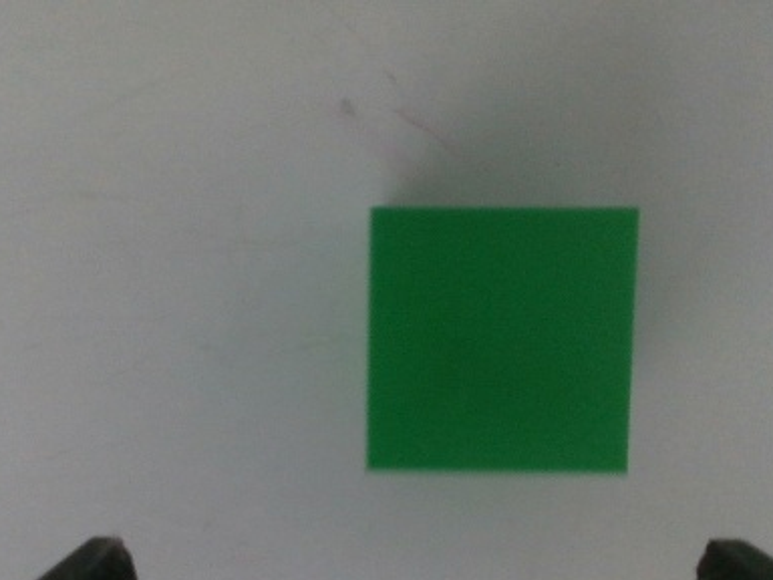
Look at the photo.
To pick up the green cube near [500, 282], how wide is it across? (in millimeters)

That'd be about 48 millimeters.

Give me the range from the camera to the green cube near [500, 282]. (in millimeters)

Looks like 163 millimeters.

